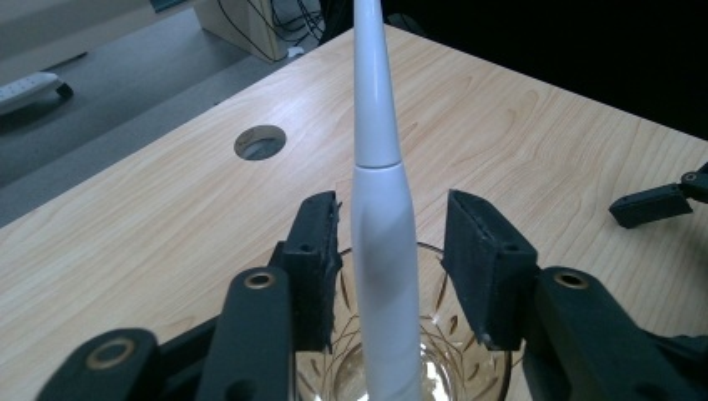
Figure out whether the slim white handle at (381, 208) or pixel (516, 109) is nearer the camera.
The slim white handle at (381, 208).
Figure out whether pixel (189, 60) or pixel (246, 261) is nearer the camera.
Pixel (246, 261).
Figure out whether pixel (216, 111) or pixel (169, 64) is nearer the camera.
Pixel (216, 111).
Figure out whether pixel (132, 206) or pixel (563, 102) is nearer the camera.
Pixel (132, 206).
How far apart, point to point, are the slim white handle at (381, 208) and pixel (516, 109) (centimeters)? A rough figure will do.
Around 31 cm.
